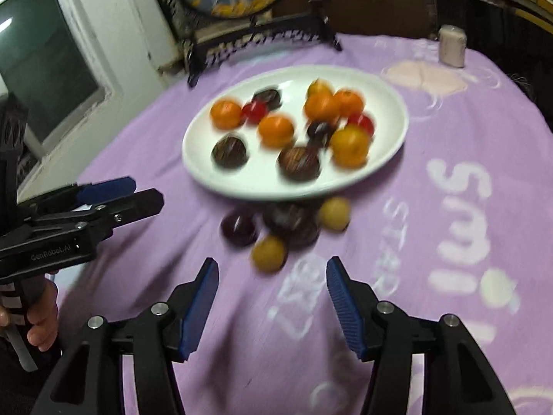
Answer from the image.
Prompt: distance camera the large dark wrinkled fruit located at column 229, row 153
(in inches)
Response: Approximately 9.0 in

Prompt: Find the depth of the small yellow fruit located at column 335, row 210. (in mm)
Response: Approximately 169 mm

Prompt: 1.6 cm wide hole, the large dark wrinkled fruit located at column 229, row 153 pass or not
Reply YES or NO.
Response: NO

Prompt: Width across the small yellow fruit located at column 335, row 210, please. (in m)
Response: Approximately 0.024 m

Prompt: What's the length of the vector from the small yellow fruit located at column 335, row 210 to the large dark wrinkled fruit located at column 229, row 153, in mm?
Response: Approximately 121 mm

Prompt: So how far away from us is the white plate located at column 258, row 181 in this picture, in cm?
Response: Approximately 22.5 cm

